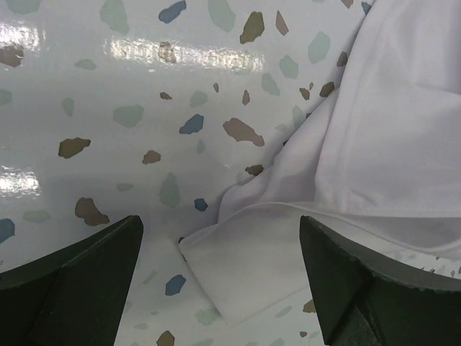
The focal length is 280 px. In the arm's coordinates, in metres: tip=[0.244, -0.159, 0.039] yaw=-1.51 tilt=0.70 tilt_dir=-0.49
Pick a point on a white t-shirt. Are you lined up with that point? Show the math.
White t-shirt: pixel (259, 252)
Where the gripper would land, going straight down: (201, 203)
Error right in the image ≈ 0.037 m
Error up in the image ≈ -0.037 m
Image right, in the arm's axes = (cos(yaw), sin(yaw)) = (cos(-1.51), sin(-1.51)) = (0.061, -0.998)
Image up, in the arm's axes = (-sin(yaw), cos(yaw)) = (0.998, 0.061)
Move = error right * image right + error up * image up = 0.037 * (0.061, -0.998) + (-0.037) * (0.998, 0.061) = (-0.035, -0.039) m
Goal = tip + move = (0.244, -0.159) + (-0.035, -0.039) = (0.209, -0.198) m
Distance to move = sqrt((-0.035)^2 + (-0.039)^2) = 0.052 m
Lined up (within 0.02 m)? 0.052 >= 0.02, so no
